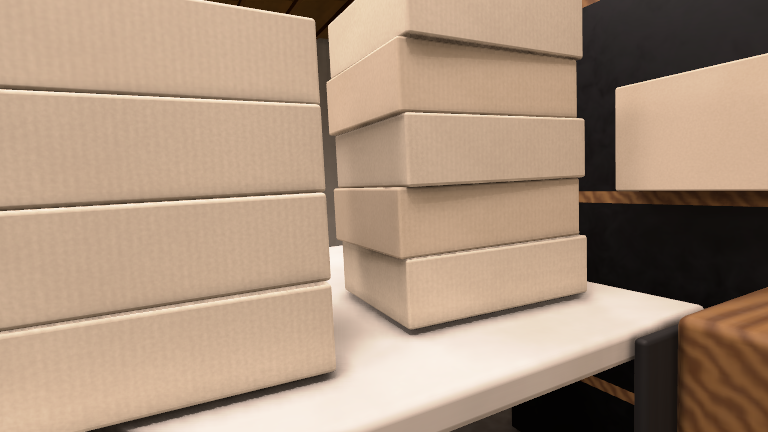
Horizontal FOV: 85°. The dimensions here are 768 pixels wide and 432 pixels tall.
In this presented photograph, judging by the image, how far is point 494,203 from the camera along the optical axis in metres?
0.838

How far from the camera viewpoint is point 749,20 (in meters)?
1.018

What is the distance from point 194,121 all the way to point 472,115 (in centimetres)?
48.6

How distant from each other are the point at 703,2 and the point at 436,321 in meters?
1.100

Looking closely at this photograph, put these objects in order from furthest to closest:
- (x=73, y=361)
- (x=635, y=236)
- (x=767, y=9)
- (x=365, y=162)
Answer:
(x=635, y=236) > (x=767, y=9) > (x=365, y=162) > (x=73, y=361)

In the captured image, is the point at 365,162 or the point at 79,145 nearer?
the point at 79,145

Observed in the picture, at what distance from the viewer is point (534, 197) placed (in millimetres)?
884

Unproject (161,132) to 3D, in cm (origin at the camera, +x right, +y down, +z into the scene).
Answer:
(-27.5, -10.3, 52.0)

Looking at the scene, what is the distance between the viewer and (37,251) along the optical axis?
1.514ft

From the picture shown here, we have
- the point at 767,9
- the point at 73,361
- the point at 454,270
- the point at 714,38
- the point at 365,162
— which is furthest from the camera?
the point at 714,38

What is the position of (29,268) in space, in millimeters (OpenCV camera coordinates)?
(-387, 57, 459)

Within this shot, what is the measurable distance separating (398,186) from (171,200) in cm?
38.2

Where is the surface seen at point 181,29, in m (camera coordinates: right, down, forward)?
(-0.258, -0.238, 0.536)

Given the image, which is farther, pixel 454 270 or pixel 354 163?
pixel 354 163

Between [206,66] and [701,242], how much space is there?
1279 mm

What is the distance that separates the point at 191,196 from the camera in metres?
0.540

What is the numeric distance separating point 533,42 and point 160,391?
876mm

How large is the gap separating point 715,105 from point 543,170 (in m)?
0.503

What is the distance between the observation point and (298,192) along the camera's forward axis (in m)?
0.609

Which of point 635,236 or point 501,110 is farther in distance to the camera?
point 635,236

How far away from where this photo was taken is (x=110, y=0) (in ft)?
1.627

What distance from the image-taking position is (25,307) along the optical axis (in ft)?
1.507

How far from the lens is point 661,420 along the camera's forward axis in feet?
2.447
